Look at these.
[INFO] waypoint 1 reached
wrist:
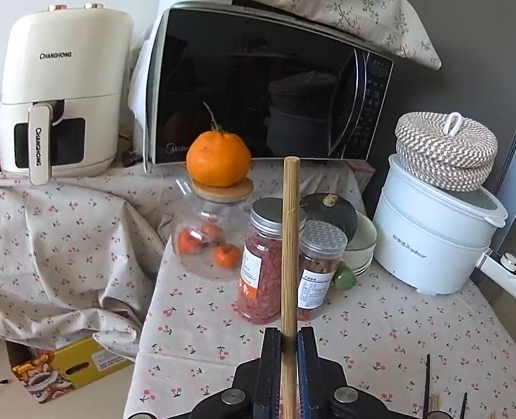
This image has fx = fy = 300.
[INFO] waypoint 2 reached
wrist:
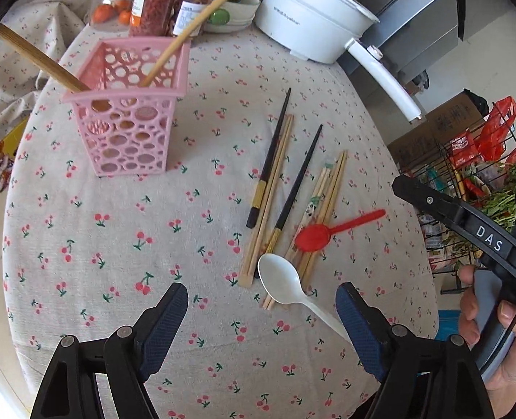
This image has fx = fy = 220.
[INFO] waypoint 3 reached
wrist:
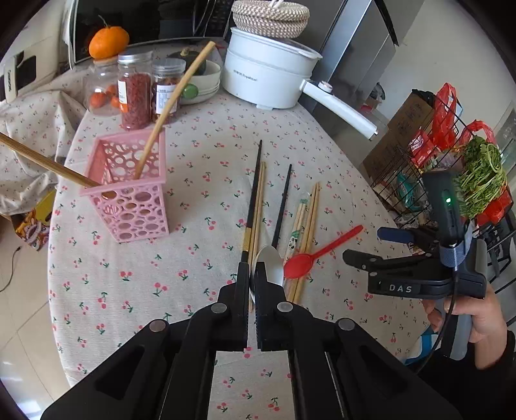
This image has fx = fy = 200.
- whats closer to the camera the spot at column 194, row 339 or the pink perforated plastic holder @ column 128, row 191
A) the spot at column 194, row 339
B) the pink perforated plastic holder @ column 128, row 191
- A) the spot at column 194, row 339
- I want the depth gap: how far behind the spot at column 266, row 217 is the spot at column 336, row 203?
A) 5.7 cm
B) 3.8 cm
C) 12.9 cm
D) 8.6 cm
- A) 5.7 cm
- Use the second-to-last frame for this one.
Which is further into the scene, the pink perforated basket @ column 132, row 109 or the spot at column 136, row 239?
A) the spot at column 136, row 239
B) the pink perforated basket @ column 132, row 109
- A) the spot at column 136, row 239
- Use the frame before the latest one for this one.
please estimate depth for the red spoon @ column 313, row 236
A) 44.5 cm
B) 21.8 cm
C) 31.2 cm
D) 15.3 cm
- B) 21.8 cm
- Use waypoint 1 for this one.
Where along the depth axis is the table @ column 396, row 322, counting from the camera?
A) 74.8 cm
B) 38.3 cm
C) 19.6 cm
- B) 38.3 cm
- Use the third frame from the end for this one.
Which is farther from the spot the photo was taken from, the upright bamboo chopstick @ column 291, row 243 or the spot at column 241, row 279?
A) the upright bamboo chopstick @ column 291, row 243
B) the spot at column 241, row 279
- B) the spot at column 241, row 279
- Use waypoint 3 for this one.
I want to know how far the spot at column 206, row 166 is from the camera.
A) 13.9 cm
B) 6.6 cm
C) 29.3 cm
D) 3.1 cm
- C) 29.3 cm
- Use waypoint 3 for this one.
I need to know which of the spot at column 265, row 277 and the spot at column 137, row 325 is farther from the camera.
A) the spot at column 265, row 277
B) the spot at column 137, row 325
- B) the spot at column 137, row 325
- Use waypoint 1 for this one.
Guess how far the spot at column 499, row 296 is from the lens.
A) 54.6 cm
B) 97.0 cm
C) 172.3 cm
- B) 97.0 cm
